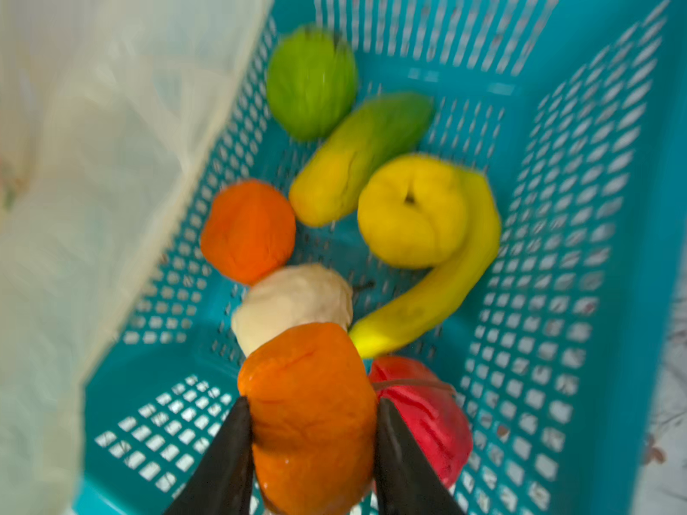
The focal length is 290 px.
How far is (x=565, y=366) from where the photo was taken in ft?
0.442

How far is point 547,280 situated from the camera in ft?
0.526

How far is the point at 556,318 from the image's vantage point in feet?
0.484

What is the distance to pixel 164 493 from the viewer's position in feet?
0.448

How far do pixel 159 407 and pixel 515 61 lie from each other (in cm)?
33.6

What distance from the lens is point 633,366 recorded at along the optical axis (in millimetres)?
113

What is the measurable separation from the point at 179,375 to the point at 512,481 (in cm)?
21.0

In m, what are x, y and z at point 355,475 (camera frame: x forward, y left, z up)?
(0.080, -0.003, -0.055)

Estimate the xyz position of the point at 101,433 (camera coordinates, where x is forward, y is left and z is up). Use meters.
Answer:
(0.147, 0.133, -0.090)

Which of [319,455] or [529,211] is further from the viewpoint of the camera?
[529,211]

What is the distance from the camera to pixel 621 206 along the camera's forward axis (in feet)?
0.437

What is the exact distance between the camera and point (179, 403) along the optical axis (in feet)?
0.617

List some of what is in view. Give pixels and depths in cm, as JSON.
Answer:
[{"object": "banana", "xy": [442, 285], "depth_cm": 19.3}, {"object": "orange fruit", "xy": [308, 378], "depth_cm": 8.2}, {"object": "green round fruit", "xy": [310, 82], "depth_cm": 18.9}, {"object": "basket floor", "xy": [460, 127], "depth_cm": 24.3}]

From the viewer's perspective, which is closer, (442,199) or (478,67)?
(442,199)

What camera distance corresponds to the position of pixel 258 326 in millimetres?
168

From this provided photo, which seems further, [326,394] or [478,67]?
[478,67]

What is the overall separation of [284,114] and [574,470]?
9.10 inches

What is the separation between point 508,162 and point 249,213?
0.643ft
